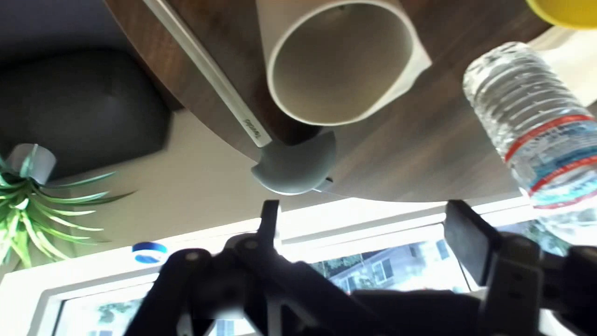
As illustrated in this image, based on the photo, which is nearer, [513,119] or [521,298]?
[521,298]

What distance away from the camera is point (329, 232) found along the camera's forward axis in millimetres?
1029

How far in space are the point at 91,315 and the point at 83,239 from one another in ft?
1.132

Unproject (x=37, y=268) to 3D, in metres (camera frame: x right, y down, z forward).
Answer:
(-0.738, 0.274, 0.958)

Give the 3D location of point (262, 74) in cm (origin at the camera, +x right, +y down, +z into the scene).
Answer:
(-3.4, -8.5, 30.4)

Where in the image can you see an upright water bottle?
[554,144]

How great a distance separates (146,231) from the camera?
92.7cm

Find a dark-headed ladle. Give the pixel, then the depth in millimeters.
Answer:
(296, 165), 307 millimeters

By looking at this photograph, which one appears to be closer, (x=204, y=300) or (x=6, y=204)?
(x=204, y=300)

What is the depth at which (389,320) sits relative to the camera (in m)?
0.084

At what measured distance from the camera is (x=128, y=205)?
0.972 m

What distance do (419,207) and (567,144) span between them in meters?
0.802

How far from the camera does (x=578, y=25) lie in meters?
0.215

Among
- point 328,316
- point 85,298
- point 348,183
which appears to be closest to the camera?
point 328,316

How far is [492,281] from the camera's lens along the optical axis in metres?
0.091

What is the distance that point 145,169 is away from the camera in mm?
1028

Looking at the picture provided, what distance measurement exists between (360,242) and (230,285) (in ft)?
3.300

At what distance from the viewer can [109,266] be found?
1001mm

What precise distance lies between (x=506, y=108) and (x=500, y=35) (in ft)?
0.236
